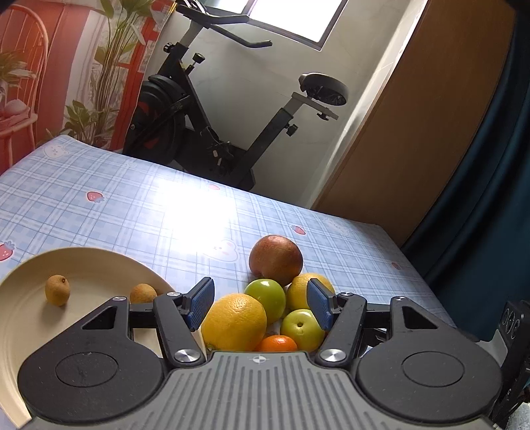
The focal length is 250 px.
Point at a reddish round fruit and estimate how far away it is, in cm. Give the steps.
Position in the image: (275, 257)
Edge pixels: (251, 250), (301, 268)
Span in pixels = √((301 − 251)² + (268 − 250)²) = 53 px
Real span ≈ 6.6 cm
Distance = focal length × real span / span in pixels = 250 × 6.6 / 53 = 31.1 cm
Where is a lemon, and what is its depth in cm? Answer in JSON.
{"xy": [234, 324], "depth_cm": 18.6}
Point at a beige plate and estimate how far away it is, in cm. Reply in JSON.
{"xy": [98, 275], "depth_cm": 19.8}
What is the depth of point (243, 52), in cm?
109.9
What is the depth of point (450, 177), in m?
0.597
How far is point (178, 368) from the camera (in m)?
0.055
